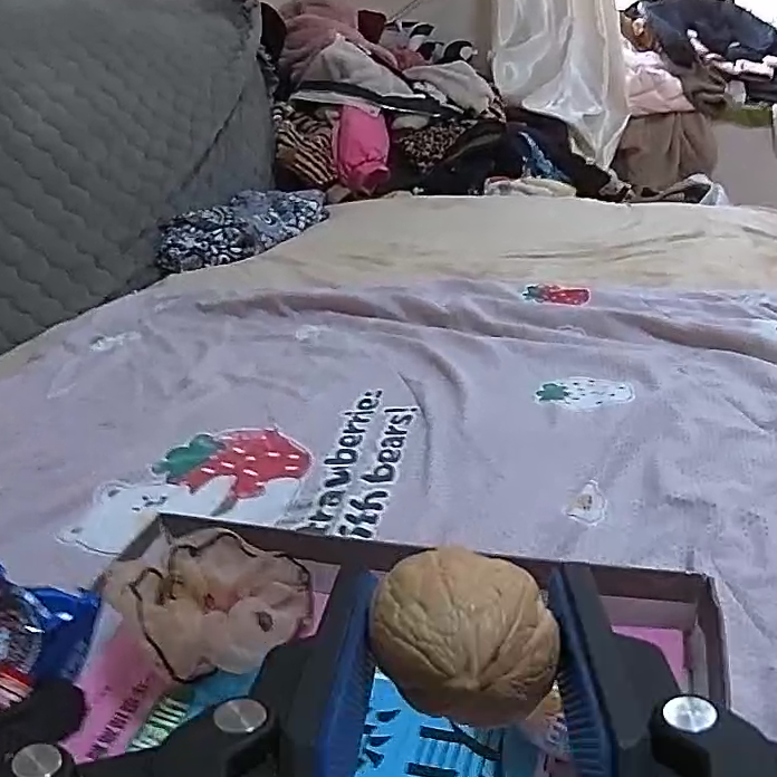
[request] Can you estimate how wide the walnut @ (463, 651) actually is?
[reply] approximately 3 centimetres
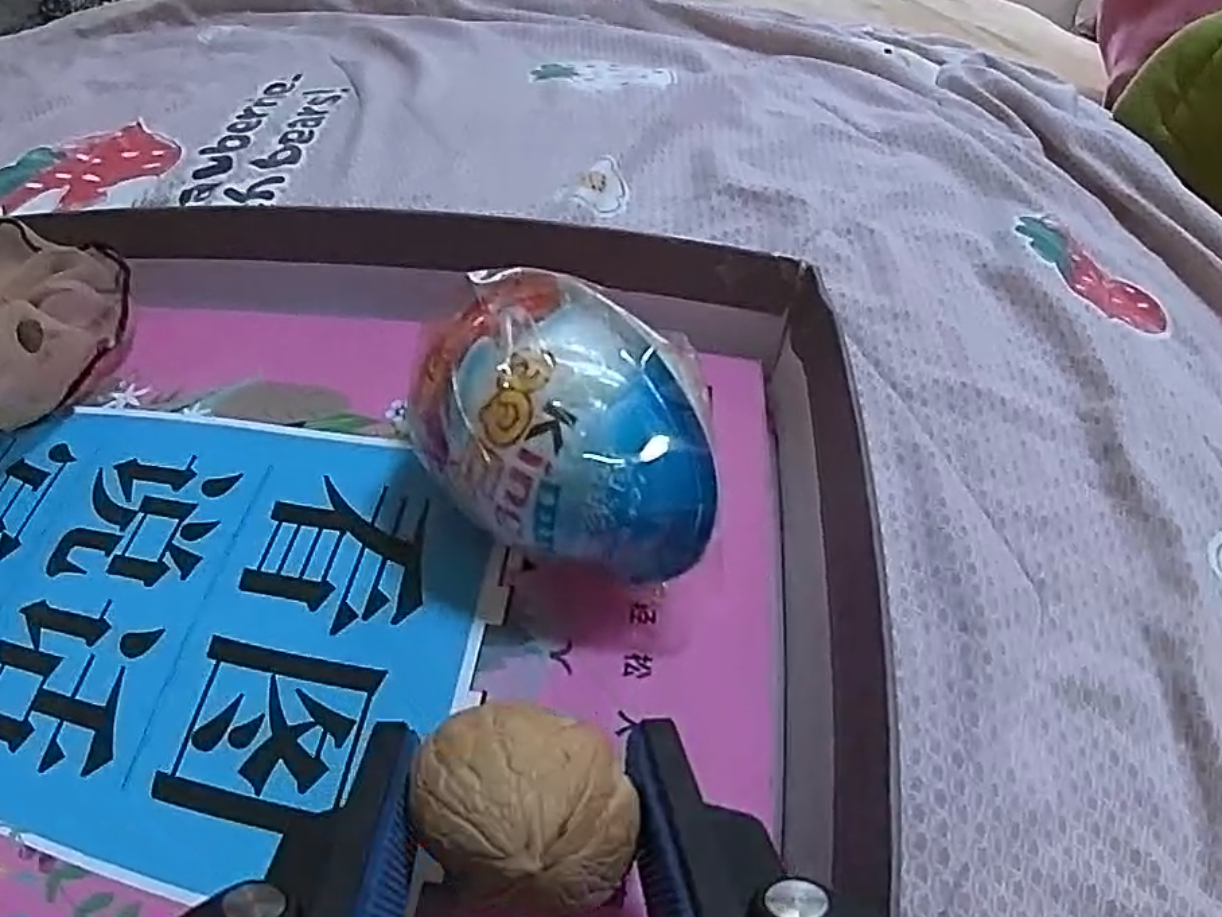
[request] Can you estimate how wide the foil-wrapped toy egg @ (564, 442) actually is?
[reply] approximately 6 centimetres
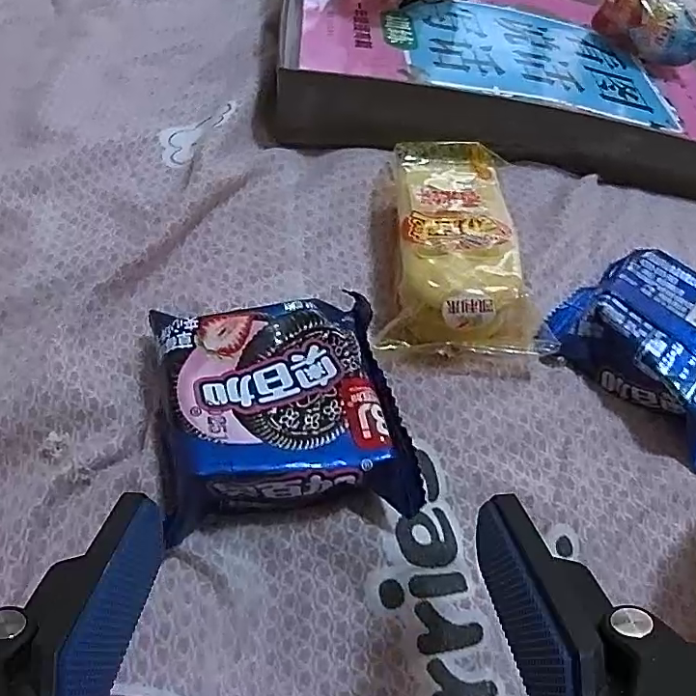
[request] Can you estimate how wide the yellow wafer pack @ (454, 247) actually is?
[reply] approximately 4 centimetres
